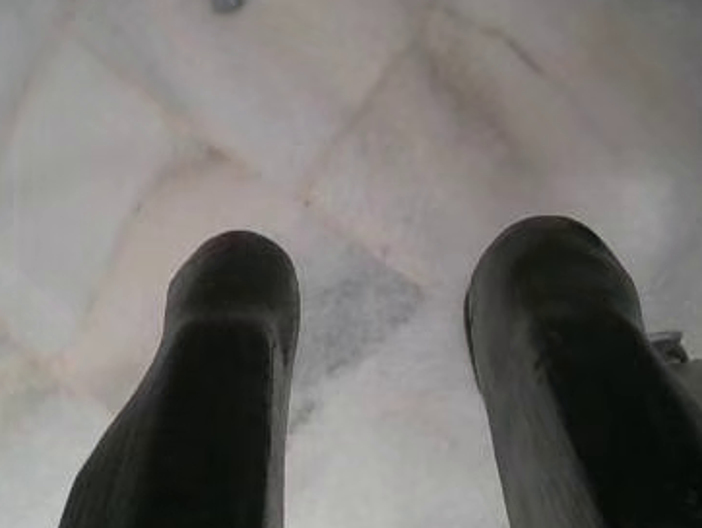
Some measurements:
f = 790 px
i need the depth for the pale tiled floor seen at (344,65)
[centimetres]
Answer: Looks like 64.2 cm.
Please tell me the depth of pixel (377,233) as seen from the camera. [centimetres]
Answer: Its depth is about 64.4 cm.
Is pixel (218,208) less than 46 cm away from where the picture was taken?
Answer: no
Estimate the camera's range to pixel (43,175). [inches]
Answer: Roughly 26.8 in.
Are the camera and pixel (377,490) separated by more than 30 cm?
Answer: yes
